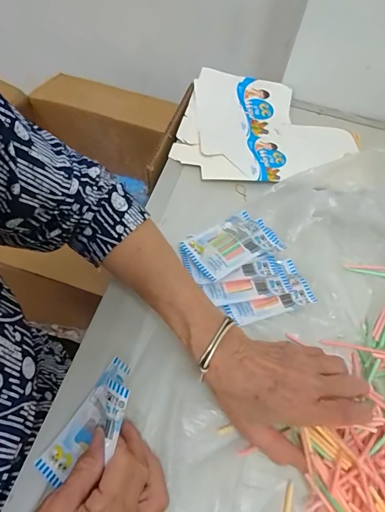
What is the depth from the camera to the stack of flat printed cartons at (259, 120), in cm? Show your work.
Edge pixels: (183, 114), (357, 151)
Actual span parallel to the image plane ~ 28.5 cm
Apparent span = sqrt((357 - 183)**2 + (151 - 114)**2) = 178 px
Focal length ~ 370 px
Depth = focal length * actual span / apparent span = 370 * 28.5 / 178 = 59.2 cm
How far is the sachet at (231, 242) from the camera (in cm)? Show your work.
Edge pixels: (190, 266), (270, 228)
Actual span parallel to the image plane ~ 10.7 cm
Apparent span = sqrt((270 - 190)**2 + (266 - 228)**2) = 89 px
Depth = focal length * actual span / apparent span = 370 * 10.7 / 89 = 44.5 cm
